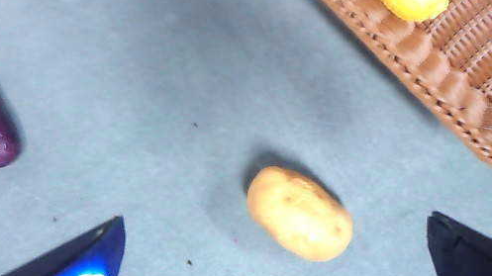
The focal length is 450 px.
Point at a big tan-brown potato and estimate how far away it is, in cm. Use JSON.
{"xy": [288, 204], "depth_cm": 34.2}
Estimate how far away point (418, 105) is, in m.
0.414
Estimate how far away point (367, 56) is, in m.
0.421
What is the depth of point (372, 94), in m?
0.416
